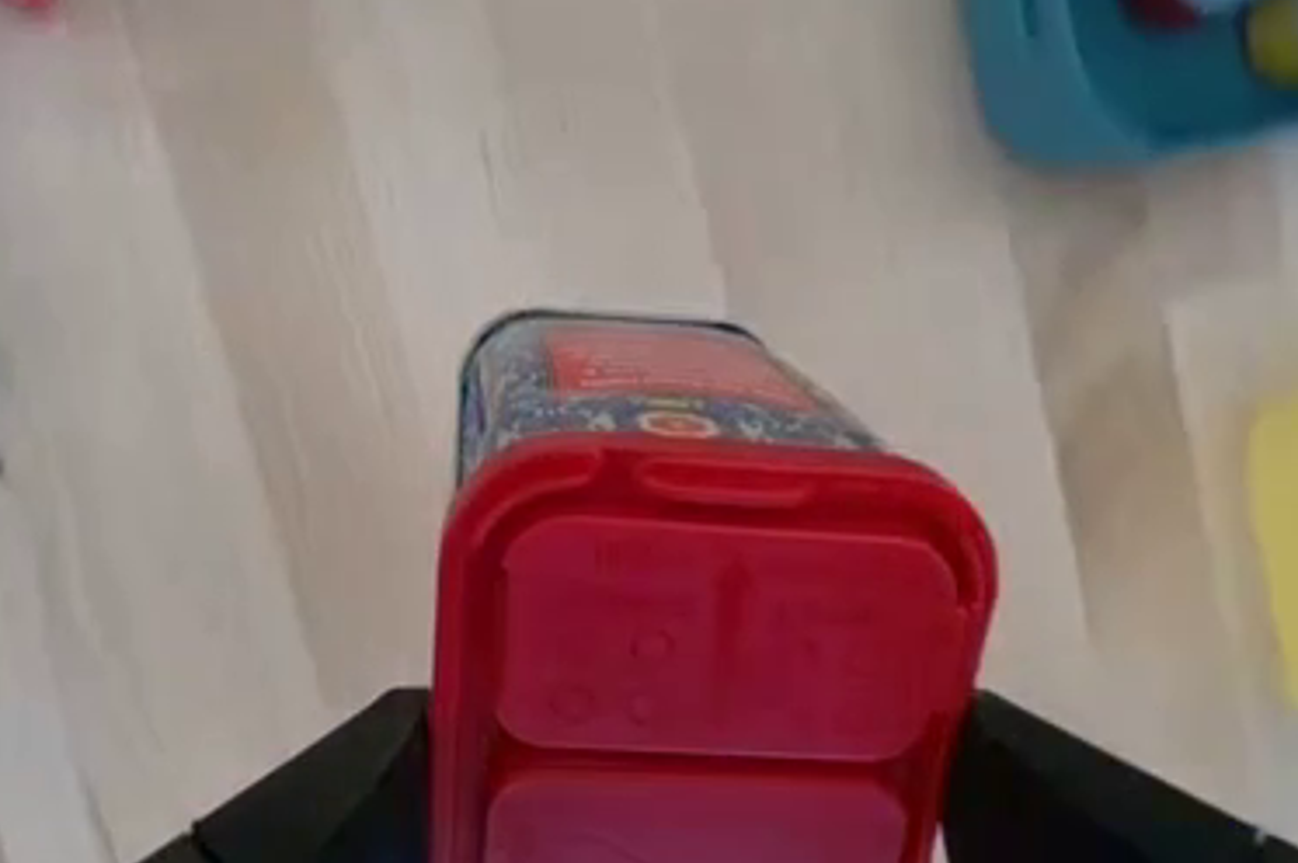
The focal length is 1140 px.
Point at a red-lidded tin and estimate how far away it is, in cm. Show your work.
Pixel: (722, 575)
Endpoints: (437, 693), (955, 721)
Apparent span = sqrt((955 - 437)^2 + (721 - 693)^2) = 519 px
Real span: about 4.5 cm
Distance from the camera = focal length * real span / apparent span = 1140 * 4.5 / 519 = 9.9 cm
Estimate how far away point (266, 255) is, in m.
0.31
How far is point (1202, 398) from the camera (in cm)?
36.3
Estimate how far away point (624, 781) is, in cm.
9.8
